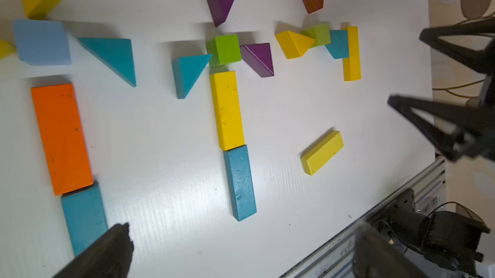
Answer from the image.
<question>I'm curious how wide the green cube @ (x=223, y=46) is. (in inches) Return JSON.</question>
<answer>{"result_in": 1.5}</answer>
